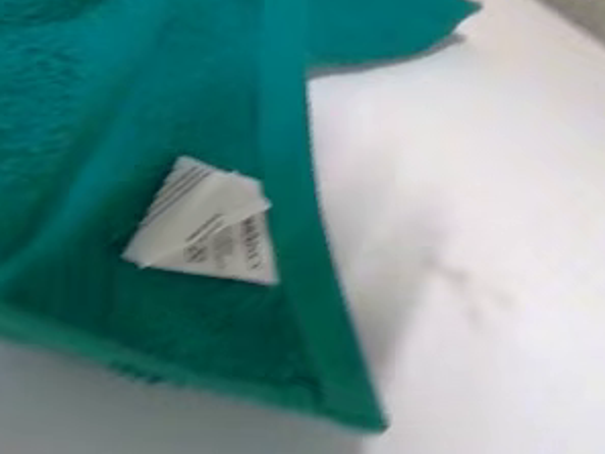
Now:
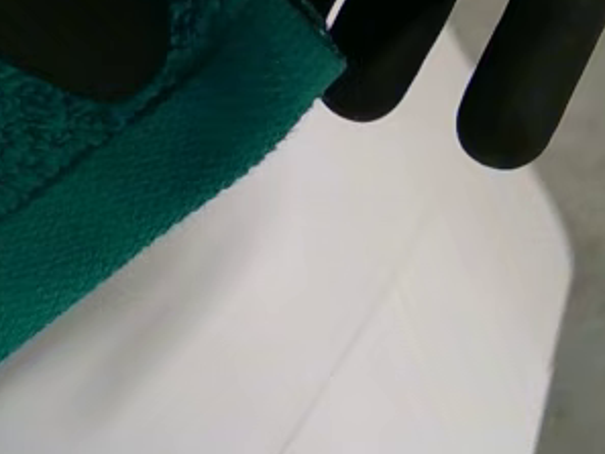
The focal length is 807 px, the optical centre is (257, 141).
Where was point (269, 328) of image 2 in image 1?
out of view
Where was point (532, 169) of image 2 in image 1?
out of view
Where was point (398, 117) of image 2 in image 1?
out of view
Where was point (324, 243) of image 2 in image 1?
out of view
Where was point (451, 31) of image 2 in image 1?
[603, 44]
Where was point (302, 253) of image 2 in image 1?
out of view
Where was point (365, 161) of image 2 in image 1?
out of view
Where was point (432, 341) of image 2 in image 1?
out of view
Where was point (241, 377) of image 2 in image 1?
out of view
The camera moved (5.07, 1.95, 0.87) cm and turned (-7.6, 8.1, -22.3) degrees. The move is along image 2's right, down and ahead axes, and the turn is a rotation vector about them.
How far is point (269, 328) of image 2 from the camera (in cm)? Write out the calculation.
Same point in image 1: out of view, so can't triangulate
Estimated depth ≈ 29.1 cm
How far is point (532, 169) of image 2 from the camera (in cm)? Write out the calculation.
Same point in image 1: out of view, so can't triangulate
Estimated depth ≈ 62.2 cm
